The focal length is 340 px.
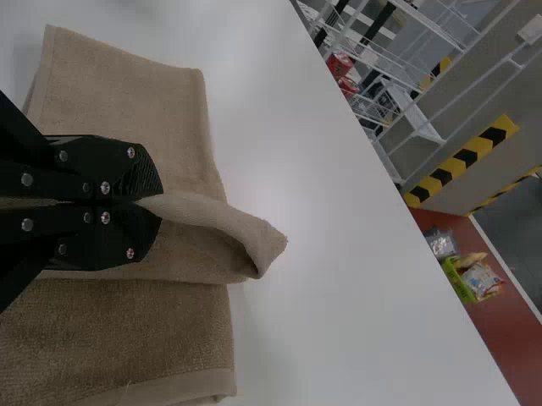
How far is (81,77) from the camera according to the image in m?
0.34

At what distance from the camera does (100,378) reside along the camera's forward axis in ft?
0.66

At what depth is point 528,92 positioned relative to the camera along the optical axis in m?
1.79

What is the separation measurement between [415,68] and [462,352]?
2.21m

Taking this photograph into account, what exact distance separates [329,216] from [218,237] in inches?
7.79

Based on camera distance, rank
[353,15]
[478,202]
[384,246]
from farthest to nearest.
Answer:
[478,202]
[353,15]
[384,246]

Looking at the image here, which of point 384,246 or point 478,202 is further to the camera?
point 478,202

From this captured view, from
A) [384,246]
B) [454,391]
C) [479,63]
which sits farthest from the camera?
[479,63]

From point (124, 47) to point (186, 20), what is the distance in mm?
185

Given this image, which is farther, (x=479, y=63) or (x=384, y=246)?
(x=479, y=63)

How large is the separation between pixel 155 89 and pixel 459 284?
1.85 metres

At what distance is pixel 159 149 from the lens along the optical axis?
0.34 metres

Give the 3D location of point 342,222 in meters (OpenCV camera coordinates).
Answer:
(0.090, 0.029, 0.443)

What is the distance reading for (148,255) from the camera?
255mm

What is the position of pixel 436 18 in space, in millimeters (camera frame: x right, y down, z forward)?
(1067, -1212, 2180)

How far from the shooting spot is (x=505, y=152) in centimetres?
207.6

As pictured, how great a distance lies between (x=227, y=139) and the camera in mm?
434

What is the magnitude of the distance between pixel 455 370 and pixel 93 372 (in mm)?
367

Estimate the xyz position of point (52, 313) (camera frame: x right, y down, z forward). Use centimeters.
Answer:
(-14.2, 7.2, 21.1)

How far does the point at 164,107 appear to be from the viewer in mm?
377

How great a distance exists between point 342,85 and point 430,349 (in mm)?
1632

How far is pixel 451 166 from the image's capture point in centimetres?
214.5

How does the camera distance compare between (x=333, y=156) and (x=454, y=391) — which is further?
(x=333, y=156)
